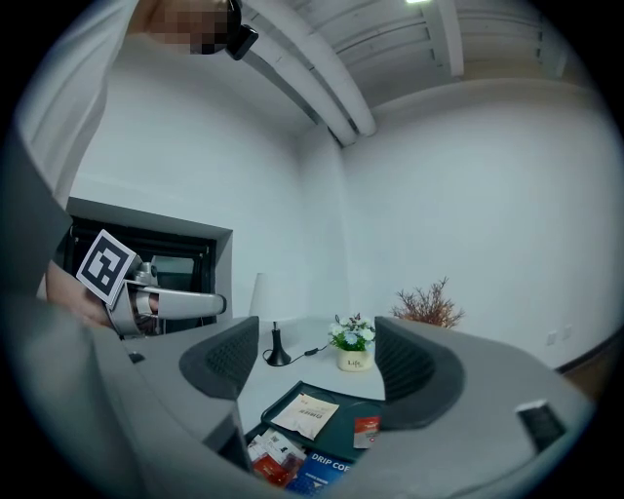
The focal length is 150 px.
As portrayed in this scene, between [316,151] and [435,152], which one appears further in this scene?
[316,151]

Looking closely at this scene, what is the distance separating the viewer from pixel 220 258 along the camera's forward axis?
2.586ft

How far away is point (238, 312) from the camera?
66.1cm

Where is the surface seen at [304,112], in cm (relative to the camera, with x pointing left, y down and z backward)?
(9.6, -132.2, -114.6)

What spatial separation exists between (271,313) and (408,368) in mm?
467

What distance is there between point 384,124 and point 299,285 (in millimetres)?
1650

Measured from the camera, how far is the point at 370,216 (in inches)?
43.98

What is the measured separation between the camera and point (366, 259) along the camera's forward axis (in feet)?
3.608

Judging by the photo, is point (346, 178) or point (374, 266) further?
point (346, 178)

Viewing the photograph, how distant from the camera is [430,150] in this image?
84.6 centimetres

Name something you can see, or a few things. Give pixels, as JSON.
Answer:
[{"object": "green tray", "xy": [338, 428]}]

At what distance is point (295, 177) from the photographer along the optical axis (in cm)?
128.7

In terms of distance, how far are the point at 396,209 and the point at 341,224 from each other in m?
0.441

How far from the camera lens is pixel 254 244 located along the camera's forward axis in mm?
832

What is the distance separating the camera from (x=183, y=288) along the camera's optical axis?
0.693 metres

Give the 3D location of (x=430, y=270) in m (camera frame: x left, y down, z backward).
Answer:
(-0.779, 0.162, -0.827)

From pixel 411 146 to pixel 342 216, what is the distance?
85.9 centimetres
